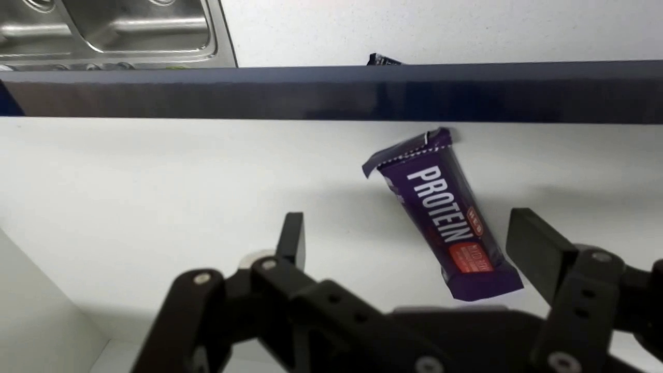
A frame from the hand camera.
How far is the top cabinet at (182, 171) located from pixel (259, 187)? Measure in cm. 5.4 cm
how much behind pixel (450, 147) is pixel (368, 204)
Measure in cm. 4.2 cm
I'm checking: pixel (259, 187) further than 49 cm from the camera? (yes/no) No
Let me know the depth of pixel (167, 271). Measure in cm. 34.0 cm
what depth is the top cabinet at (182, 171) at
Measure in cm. 25.1 cm
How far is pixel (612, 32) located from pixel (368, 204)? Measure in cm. 77.8 cm
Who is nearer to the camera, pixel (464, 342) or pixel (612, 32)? Pixel (464, 342)
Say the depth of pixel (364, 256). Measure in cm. 27.0 cm
